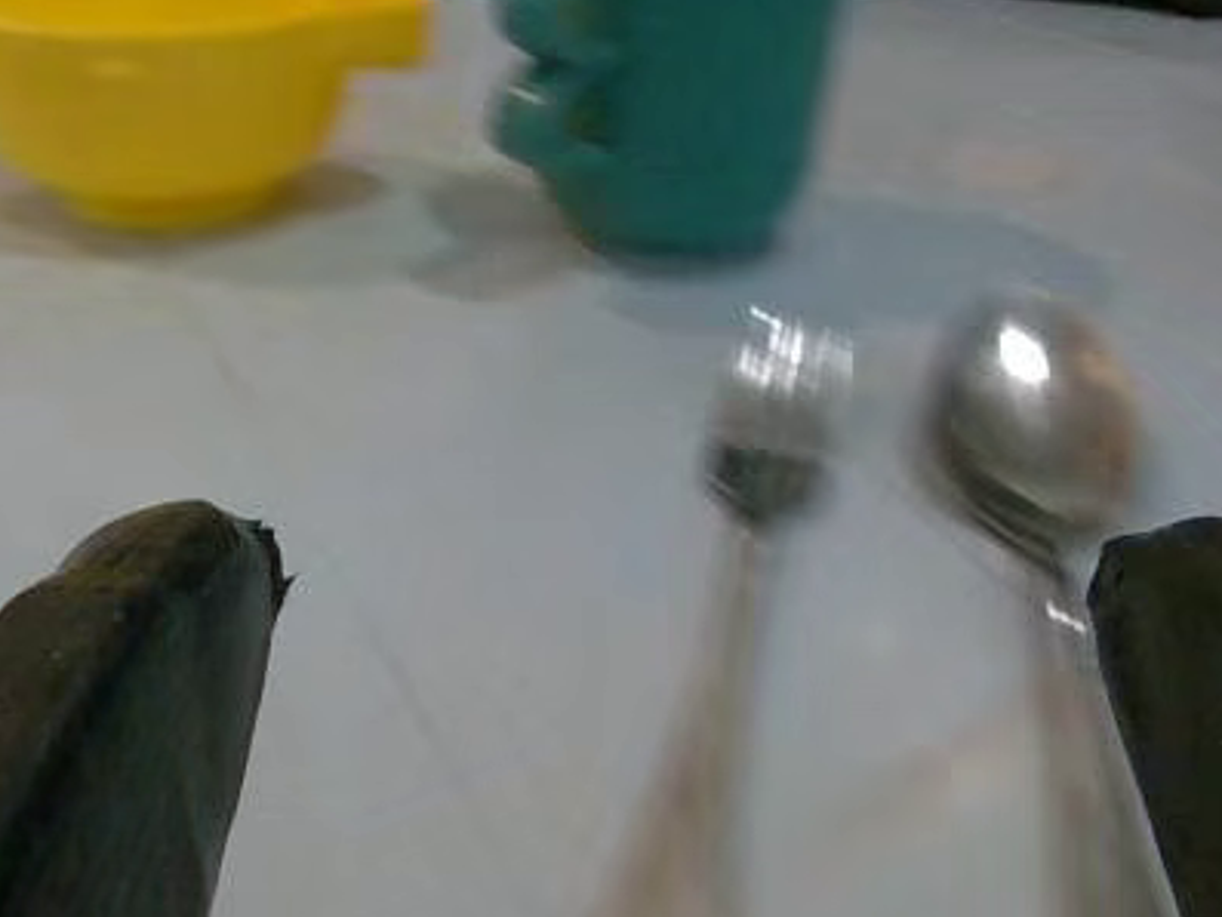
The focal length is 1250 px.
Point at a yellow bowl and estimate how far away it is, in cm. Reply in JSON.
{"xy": [158, 84], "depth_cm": 29.7}
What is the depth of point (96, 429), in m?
0.242
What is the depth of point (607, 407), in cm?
25.6
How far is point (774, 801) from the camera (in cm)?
16.9
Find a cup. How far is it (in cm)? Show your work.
Location: (669, 7)
Edges: (503, 2), (822, 81)
Apparent span = sqrt((822 - 503)^2 + (81 - 2)^2) = 329 px
Real span: about 8.1 cm
Depth = focal length * real span / apparent span = 1250 * 8.1 / 329 = 30.8 cm
